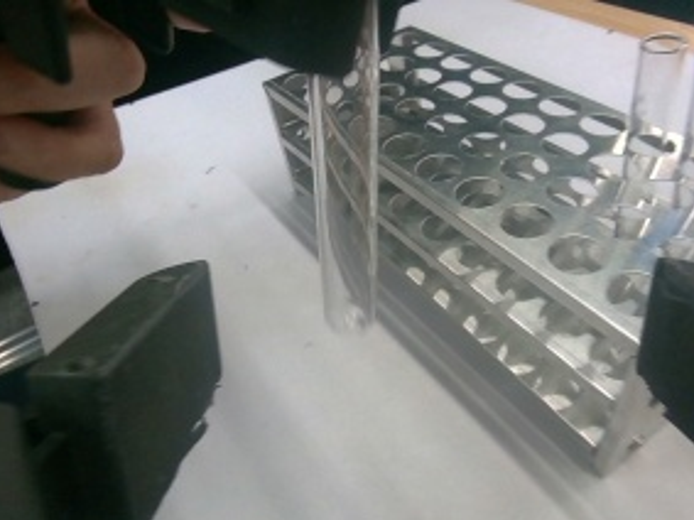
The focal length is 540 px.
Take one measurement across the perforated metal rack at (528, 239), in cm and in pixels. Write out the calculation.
True size: about 11.9 cm
Edge pixels: (513, 372), (620, 113)
Size in the image = sqrt((620 - 513)^2 + (372 - 113)^2) = 280 px
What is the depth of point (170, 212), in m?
0.336
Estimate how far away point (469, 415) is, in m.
0.217
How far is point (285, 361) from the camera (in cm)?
24.6
